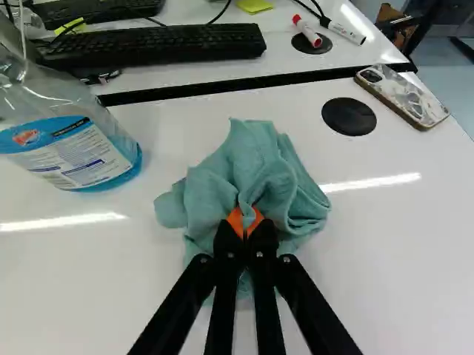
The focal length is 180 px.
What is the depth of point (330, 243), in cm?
21.1
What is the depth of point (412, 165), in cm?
25.7
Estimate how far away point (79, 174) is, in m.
0.199
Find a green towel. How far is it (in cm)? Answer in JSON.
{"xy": [247, 159], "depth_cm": 16.2}
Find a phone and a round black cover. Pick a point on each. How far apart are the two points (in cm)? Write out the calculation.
Phone: pixel (404, 96), depth ≈ 30.7 cm
Round black cover: pixel (349, 115), depth ≈ 29.9 cm
Offset in the image plane ≈ 11.3 cm
Depth offset = 30.7 − 29.9 = 0.8 cm
Distance = √(offset in the image plane² + depth offset²) = √(11.3² + 0.8²) = 11.3 cm
